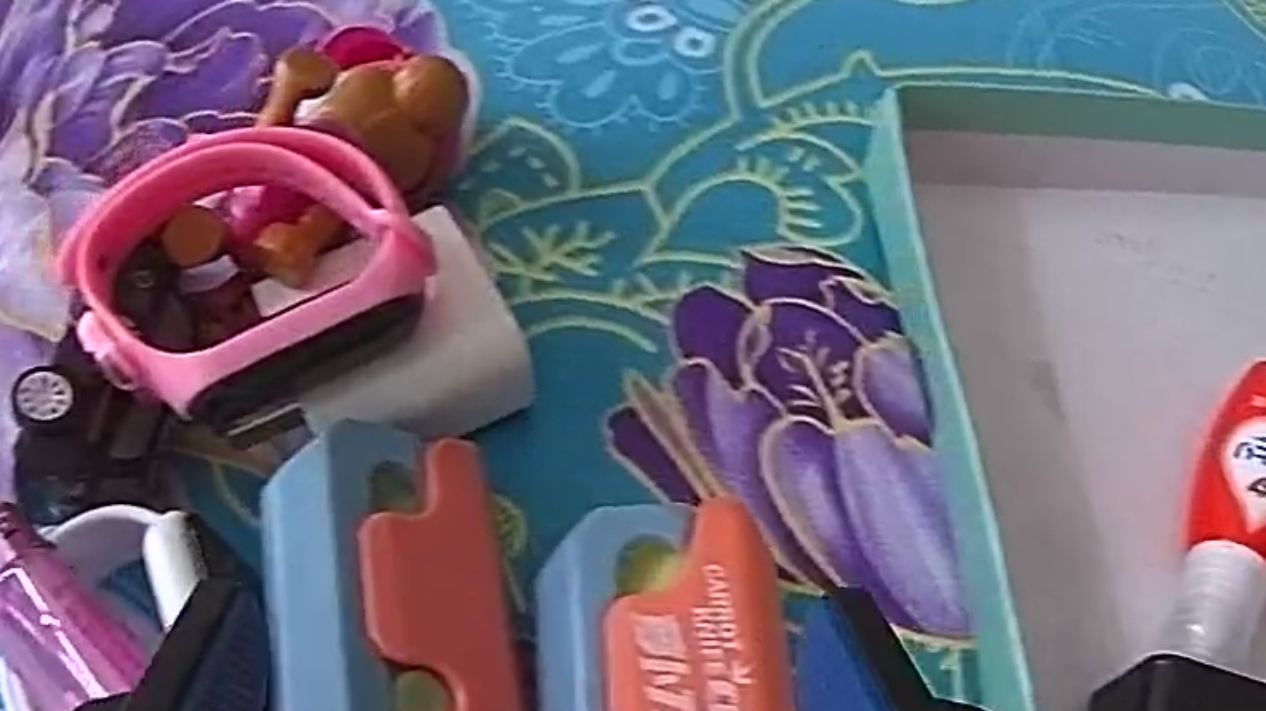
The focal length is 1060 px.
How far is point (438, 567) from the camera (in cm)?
16.8
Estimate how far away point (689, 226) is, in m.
0.241
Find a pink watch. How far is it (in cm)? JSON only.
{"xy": [259, 370], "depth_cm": 17.2}
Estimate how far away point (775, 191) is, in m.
0.247
